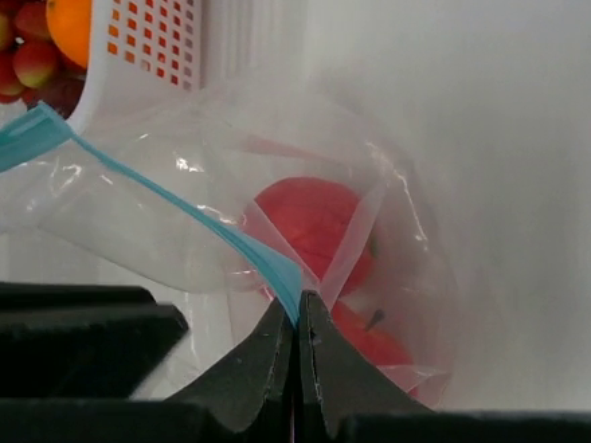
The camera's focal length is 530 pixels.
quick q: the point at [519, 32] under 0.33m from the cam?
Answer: Yep.
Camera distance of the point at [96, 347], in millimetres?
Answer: That's 158mm.
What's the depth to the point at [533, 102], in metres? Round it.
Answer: It's about 0.23m away.
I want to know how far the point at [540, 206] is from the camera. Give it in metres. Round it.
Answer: I'd say 0.23m.
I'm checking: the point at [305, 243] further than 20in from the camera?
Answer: Nope.
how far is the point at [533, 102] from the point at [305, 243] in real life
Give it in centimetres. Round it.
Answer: Somewhere around 12cm.
